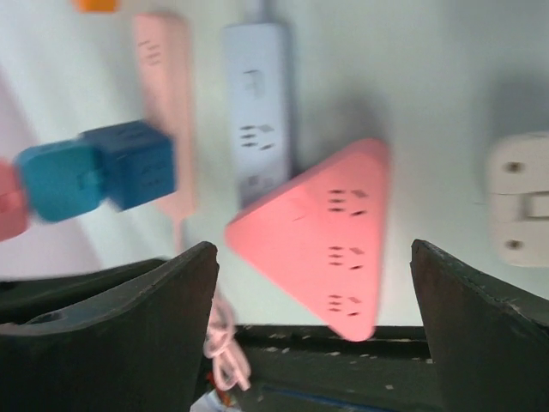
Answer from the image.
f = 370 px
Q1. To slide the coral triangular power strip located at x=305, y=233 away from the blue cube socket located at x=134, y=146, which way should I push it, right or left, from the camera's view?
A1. Right.

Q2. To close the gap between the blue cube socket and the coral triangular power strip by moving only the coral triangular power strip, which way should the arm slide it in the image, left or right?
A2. Left.

